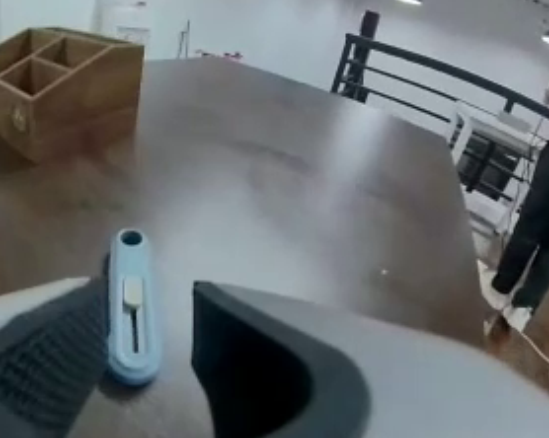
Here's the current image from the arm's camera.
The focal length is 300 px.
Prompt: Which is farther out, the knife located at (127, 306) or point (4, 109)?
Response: point (4, 109)

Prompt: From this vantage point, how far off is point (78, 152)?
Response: 27 centimeters

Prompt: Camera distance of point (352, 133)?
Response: 63 centimeters

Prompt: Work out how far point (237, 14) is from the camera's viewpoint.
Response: 283 centimeters

